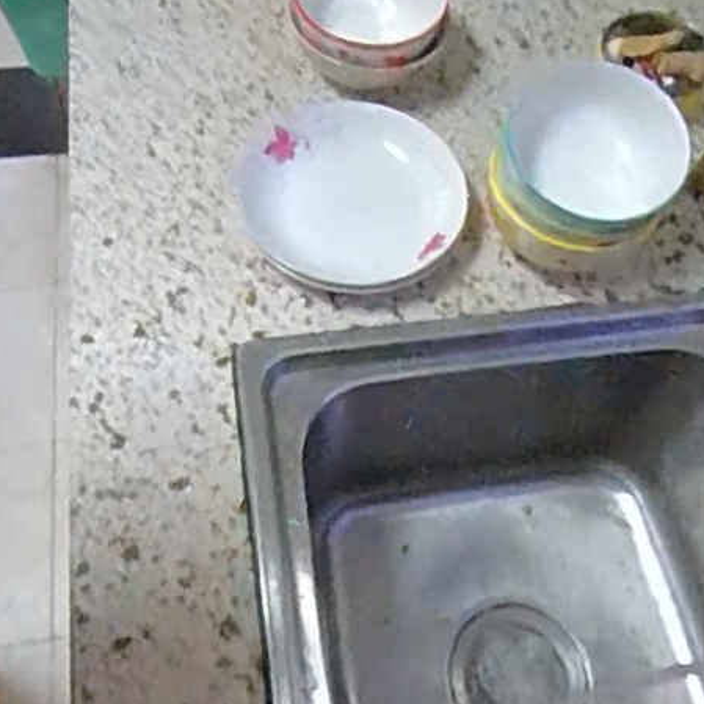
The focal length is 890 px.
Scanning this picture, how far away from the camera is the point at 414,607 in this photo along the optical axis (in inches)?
29.54

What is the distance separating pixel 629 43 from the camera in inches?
28.85

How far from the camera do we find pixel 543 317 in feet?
2.121

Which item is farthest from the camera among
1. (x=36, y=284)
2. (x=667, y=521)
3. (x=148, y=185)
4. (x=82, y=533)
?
(x=36, y=284)

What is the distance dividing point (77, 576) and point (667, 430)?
46.3 cm

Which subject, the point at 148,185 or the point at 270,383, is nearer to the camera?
the point at 270,383

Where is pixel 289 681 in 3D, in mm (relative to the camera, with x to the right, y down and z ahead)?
(-36, 188, 524)

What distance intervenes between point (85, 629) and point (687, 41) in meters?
0.643

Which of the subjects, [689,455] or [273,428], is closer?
[273,428]

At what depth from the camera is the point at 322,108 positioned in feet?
2.318

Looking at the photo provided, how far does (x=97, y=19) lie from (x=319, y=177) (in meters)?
0.272

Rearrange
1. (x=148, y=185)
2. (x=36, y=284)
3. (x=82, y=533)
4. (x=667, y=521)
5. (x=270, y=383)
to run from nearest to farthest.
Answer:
(x=82, y=533) → (x=270, y=383) → (x=148, y=185) → (x=667, y=521) → (x=36, y=284)

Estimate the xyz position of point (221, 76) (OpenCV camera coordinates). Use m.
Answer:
(-0.112, -0.238, 0.746)

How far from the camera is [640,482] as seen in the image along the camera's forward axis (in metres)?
0.776

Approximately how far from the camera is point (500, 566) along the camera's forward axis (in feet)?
2.523

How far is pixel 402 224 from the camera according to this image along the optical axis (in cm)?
65.1

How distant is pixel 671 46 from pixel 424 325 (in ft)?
1.107

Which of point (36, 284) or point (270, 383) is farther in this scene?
point (36, 284)

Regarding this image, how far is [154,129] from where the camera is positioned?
0.711 m

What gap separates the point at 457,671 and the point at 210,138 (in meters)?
0.473

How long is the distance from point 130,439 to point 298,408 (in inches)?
4.43

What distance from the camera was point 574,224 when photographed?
593 mm

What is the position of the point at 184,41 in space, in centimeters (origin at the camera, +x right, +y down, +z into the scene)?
(-14.8, -27.4, 76.2)
